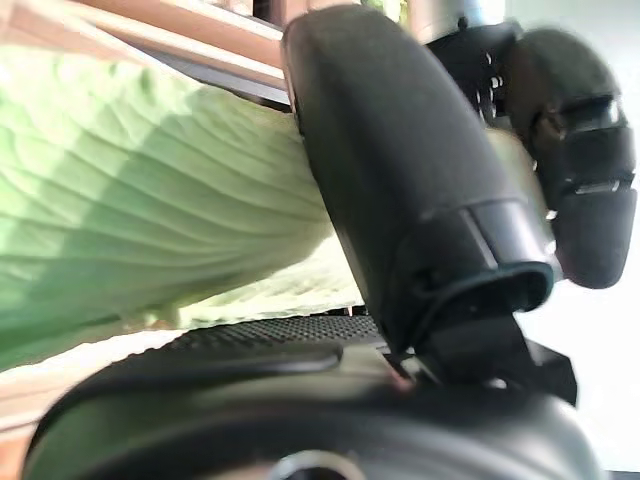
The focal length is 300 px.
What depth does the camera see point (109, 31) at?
Around 415 mm
